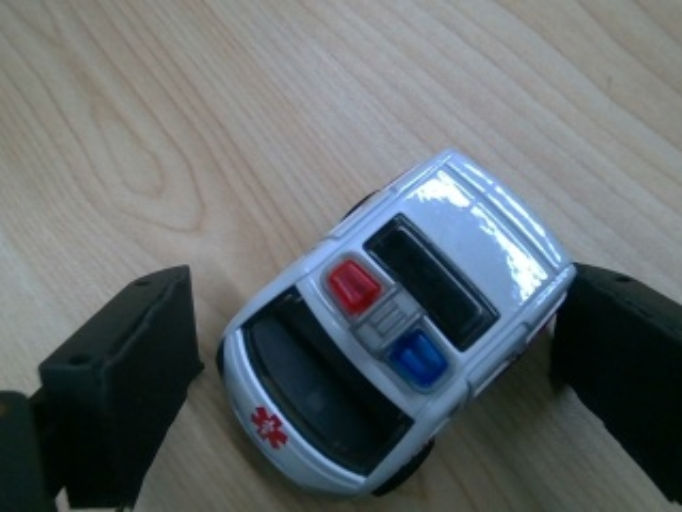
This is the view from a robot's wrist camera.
For the spot at pixel <578, 150> and the toy car @ <395, 325>, how much farther from the camera is the first, in inches? 2.1in.
Say whether the spot at pixel <625, 333> sits closer to the lens than the spot at pixel <676, 156> does. Yes.
Give me the depth of the spot at pixel <463, 201>. Give it in inches. 2.8in.
distance camera the spot at pixel <284, 406>
Give it in inches. 3.0in.
Estimate depth: the spot at pixel <648, 291>. Give it in inches. 3.0in.
